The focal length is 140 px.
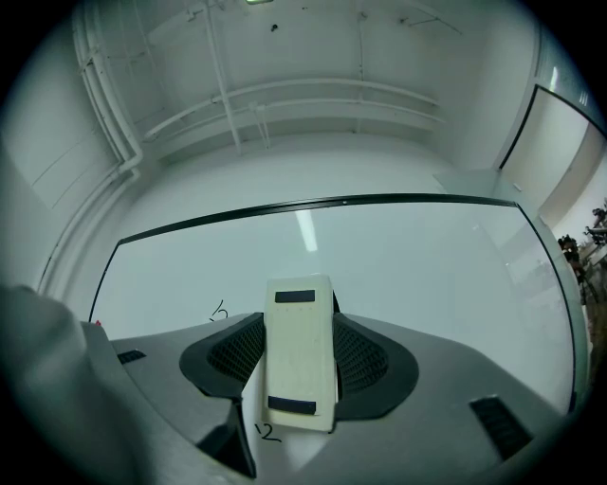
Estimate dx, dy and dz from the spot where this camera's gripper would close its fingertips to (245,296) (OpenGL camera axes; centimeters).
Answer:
(-5.2, -0.3, -3.1)

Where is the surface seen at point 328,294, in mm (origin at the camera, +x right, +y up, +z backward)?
(21, -41, -109)

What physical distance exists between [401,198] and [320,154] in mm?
1115

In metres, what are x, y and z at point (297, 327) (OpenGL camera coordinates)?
(-0.004, -0.064, -0.098)

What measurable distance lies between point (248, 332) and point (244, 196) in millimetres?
874

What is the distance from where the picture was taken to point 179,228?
0.22m

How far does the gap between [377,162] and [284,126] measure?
1198 millimetres

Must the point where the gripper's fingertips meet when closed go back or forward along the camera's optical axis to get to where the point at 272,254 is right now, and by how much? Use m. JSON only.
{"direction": "forward", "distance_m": 0.056}

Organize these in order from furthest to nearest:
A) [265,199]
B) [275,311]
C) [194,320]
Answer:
[265,199] → [194,320] → [275,311]

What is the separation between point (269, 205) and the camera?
0.21 meters

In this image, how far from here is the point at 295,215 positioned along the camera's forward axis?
7.55 inches

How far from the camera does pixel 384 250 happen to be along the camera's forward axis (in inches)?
5.77

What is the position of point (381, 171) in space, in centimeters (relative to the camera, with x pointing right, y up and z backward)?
(57.6, 51.4, -89.9)

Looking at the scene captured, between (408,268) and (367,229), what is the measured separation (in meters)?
0.06

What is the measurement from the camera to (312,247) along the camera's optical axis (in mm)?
161

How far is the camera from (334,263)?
146 millimetres

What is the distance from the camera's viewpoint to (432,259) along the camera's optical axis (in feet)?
0.43

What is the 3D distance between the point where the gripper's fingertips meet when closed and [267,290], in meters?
0.03

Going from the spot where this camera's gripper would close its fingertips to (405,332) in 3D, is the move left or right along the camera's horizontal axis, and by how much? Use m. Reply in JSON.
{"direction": "right", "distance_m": 0.064}

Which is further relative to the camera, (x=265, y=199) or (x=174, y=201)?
(x=174, y=201)

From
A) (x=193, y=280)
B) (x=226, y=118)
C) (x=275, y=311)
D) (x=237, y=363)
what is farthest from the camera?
(x=226, y=118)

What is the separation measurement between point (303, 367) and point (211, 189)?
3.817 feet

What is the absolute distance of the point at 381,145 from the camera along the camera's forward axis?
1224 mm

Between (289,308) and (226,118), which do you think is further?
(226,118)

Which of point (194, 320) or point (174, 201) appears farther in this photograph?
point (174, 201)

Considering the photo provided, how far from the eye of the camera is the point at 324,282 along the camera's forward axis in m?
0.11

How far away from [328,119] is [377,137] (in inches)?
24.63
